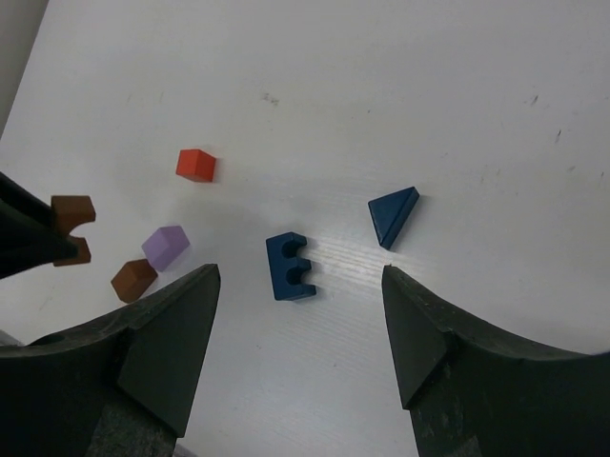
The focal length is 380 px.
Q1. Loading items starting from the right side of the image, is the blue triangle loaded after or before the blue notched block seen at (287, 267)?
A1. before

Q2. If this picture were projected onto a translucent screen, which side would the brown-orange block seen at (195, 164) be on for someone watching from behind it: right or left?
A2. right

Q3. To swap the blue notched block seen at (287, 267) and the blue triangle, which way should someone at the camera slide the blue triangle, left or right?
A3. left

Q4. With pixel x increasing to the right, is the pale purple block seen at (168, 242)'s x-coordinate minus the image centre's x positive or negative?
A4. negative

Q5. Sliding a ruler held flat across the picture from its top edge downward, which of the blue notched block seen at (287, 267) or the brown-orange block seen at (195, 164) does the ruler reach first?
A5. the brown-orange block

